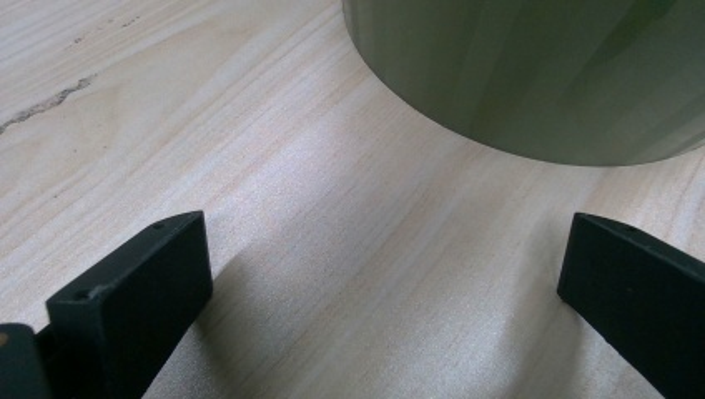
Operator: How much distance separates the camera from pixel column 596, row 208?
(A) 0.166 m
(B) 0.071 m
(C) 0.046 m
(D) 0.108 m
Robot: D
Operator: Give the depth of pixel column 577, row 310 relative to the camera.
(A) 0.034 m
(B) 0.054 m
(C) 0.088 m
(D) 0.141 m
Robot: C
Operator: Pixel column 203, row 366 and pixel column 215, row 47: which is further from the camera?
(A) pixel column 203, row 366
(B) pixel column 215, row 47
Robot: B
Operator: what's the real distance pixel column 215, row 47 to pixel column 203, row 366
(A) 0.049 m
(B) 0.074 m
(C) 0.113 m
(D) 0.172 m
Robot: C
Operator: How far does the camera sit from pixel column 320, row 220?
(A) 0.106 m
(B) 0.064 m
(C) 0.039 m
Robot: A
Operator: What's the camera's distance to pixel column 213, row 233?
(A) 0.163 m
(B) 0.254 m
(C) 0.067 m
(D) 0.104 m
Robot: D
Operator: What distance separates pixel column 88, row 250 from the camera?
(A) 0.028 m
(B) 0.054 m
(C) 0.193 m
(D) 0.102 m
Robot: D
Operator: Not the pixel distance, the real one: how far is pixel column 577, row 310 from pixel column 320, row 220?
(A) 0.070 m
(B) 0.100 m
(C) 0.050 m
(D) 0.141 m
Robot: A
